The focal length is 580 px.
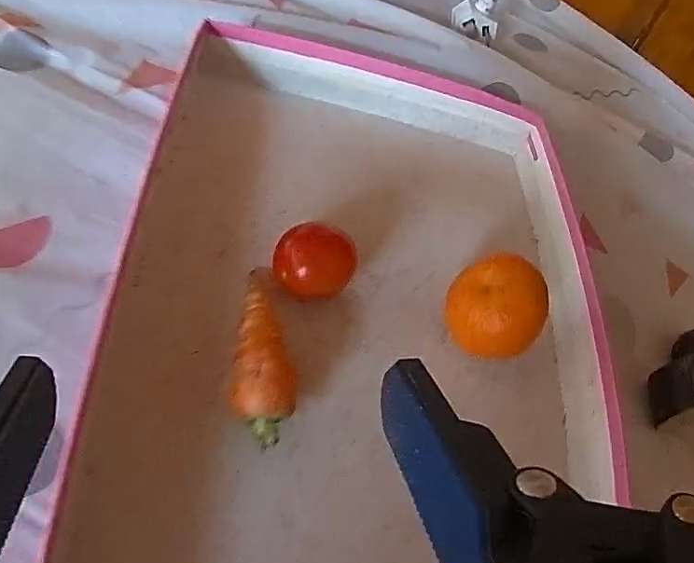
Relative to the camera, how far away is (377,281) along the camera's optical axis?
9.04 inches

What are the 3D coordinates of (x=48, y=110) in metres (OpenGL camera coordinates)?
(-0.130, 0.075, -0.221)

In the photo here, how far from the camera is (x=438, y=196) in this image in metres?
0.268

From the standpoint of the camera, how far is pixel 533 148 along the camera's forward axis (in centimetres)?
29.0

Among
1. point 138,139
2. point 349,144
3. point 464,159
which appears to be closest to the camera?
point 138,139

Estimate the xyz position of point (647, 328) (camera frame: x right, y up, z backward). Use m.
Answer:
(0.169, -0.030, -0.288)

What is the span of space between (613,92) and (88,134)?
1.241 feet

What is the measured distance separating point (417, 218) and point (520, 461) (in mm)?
114

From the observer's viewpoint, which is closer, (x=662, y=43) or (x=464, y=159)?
(x=464, y=159)

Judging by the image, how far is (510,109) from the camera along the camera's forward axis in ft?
0.938

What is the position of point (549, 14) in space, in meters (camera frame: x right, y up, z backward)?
(0.174, 0.205, -0.409)

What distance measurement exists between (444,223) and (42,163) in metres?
0.178

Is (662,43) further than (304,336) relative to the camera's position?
Yes

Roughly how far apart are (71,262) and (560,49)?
39.2 centimetres

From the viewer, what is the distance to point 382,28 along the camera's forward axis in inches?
12.10

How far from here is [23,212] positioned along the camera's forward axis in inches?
7.59

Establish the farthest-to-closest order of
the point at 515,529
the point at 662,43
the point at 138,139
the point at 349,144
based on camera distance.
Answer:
the point at 662,43, the point at 349,144, the point at 138,139, the point at 515,529

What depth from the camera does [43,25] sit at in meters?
0.244

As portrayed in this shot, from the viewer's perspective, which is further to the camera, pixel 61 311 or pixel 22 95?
pixel 22 95

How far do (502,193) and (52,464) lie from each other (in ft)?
0.774

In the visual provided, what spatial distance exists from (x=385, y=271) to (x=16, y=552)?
0.555 ft

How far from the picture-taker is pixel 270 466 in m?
0.177

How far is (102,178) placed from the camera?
21.4cm
